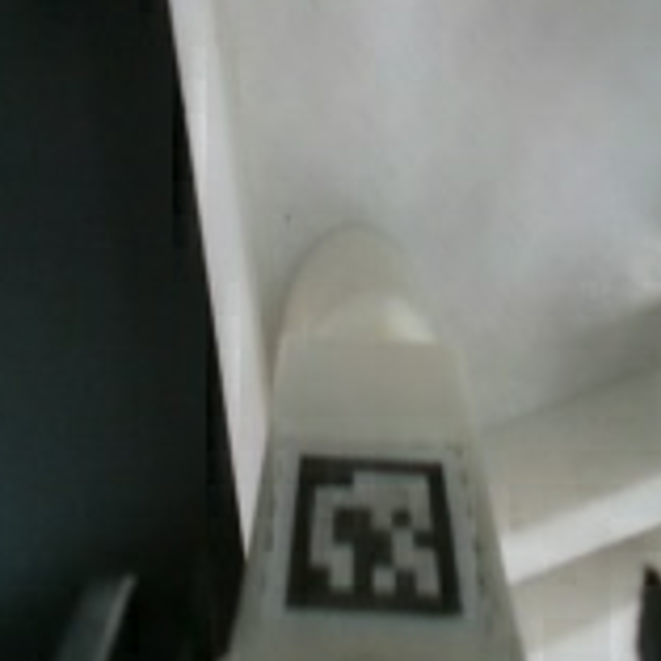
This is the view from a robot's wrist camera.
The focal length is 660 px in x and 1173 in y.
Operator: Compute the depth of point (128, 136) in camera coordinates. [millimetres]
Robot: 139 millimetres
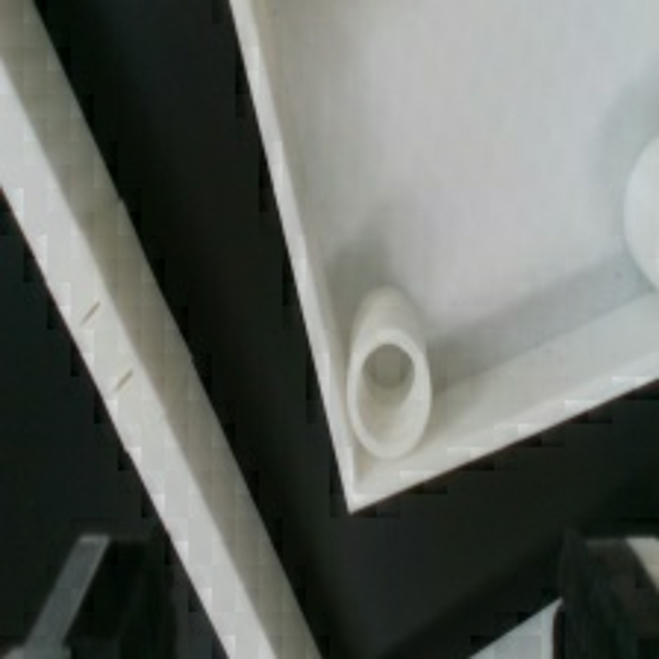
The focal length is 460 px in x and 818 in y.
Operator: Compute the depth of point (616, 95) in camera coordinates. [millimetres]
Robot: 172 millimetres
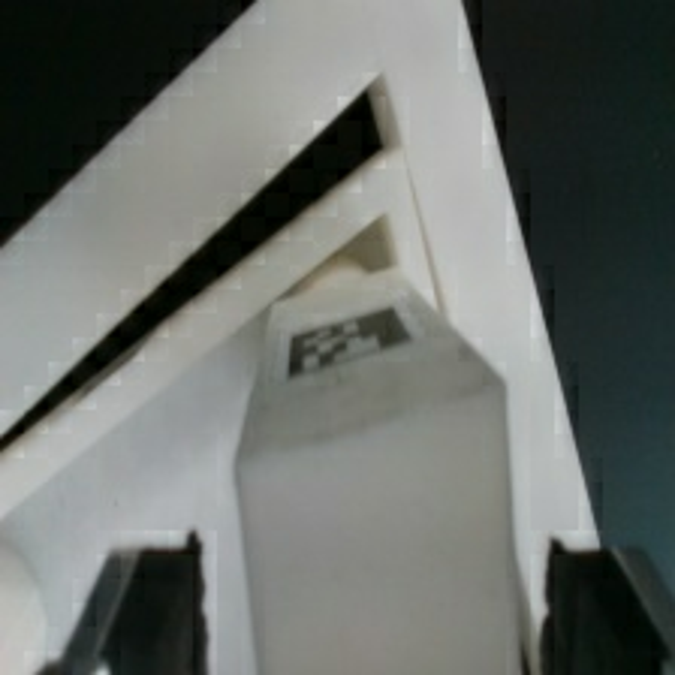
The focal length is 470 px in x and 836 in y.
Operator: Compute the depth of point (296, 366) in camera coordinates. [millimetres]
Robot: 81 millimetres
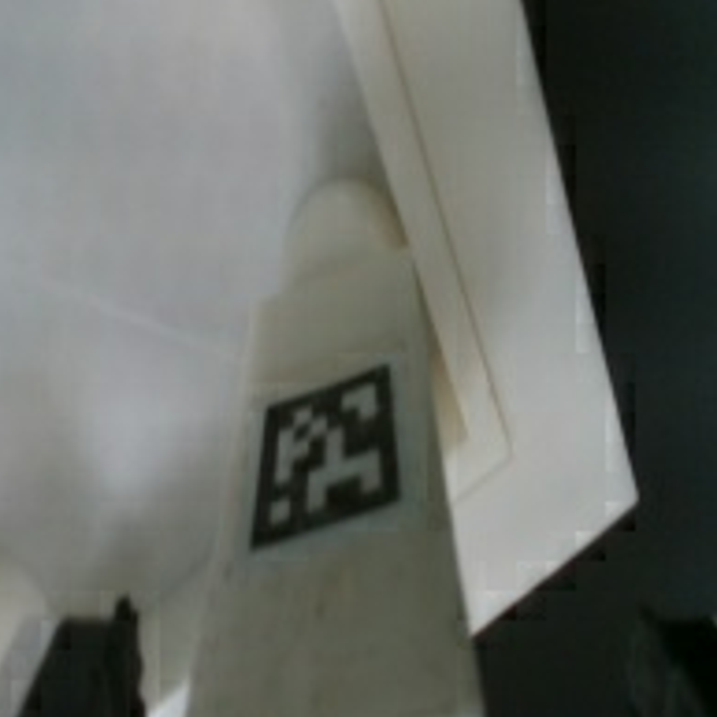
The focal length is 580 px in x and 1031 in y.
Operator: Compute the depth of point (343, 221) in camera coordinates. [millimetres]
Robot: 129 millimetres
